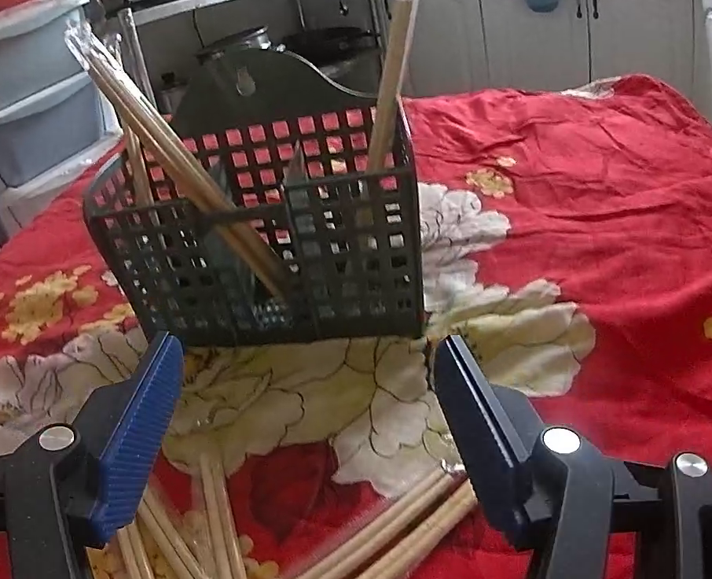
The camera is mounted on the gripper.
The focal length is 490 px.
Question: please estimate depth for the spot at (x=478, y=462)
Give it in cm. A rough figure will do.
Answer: 9cm

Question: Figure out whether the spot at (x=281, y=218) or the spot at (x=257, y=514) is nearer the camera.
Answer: the spot at (x=257, y=514)

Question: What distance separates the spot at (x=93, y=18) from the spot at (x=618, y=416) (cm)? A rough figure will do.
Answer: 112cm

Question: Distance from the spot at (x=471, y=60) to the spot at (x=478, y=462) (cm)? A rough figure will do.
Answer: 190cm

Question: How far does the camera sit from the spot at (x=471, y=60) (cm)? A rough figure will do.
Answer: 170cm

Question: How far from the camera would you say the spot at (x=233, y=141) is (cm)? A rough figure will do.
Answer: 28cm

